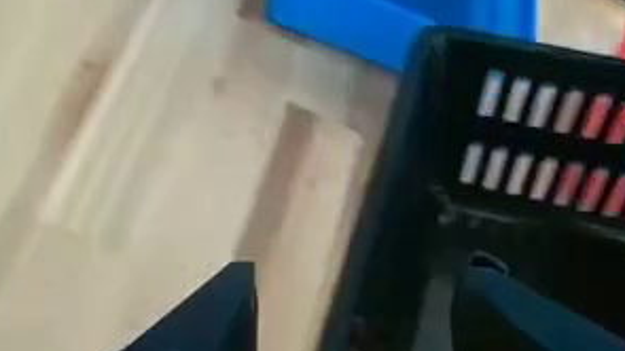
- Can you tell how far the spot at pixel <513, 5> is from the camera? (in millimetres) Just the number.
= 404
- At what distance from the camera does the spot at pixel <401, 62> appear? (in millimetres) Just the number.
= 389
- Check whether the distance from the camera to the spot at pixel <77, 123> is below 200 millimetres.
= no
- what depth is the spot at pixel <172, 180> at
(in millimetres) Just the number.
= 321
